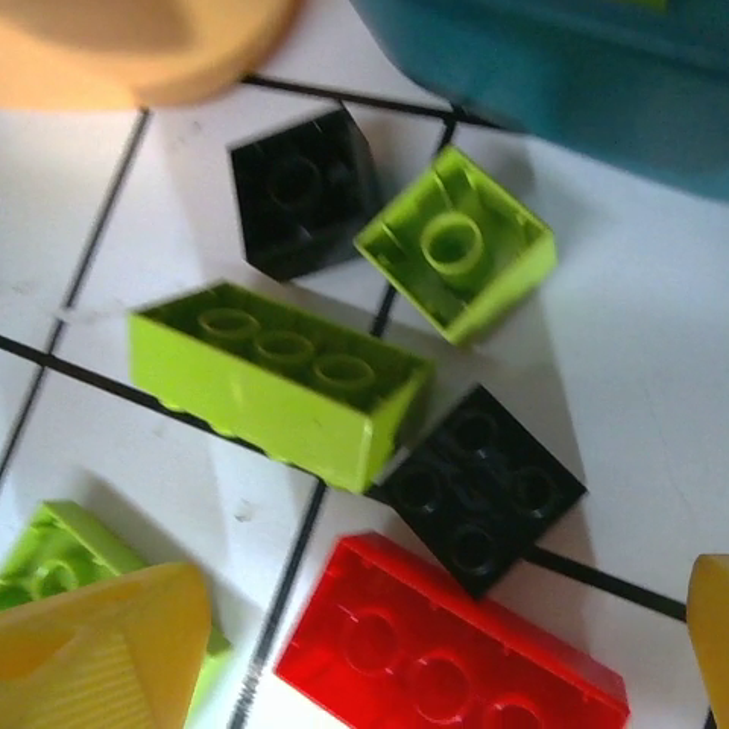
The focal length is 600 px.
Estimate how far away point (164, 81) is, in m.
0.163
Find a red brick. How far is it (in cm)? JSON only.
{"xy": [448, 646], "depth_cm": 12.1}
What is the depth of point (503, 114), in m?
0.140
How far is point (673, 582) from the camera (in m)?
0.128
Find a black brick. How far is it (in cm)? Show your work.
Location: (479, 486)
Opposite edges: (425, 544), (532, 436)
Size in pixels = sqrt((532 - 425)**2 + (544 - 436)**2) = 152 px
Actual size ~ 3.1 cm
Depth = focal length * actual size / size in pixels = 600 * 3.1 / 152 = 12.2 cm
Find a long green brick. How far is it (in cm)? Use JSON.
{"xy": [280, 381], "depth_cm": 12.2}
